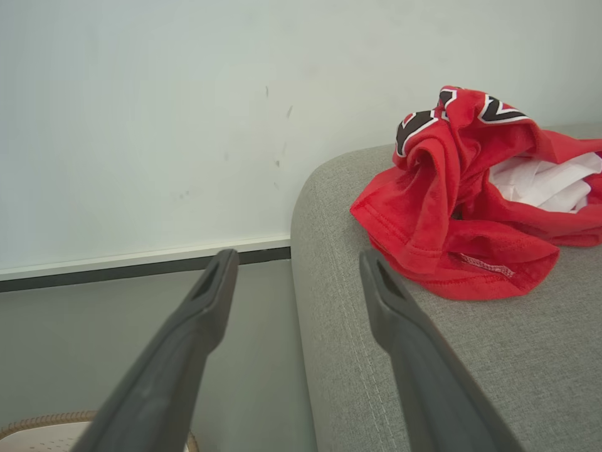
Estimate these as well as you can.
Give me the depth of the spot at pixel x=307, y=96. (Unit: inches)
19.7 in
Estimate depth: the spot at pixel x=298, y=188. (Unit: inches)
23.6 in
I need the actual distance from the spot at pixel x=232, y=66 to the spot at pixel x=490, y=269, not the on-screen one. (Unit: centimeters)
43.9 cm
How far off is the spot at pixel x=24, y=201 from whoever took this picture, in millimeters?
569 mm
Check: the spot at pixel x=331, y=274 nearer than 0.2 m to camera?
no
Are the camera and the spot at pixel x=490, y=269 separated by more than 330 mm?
no
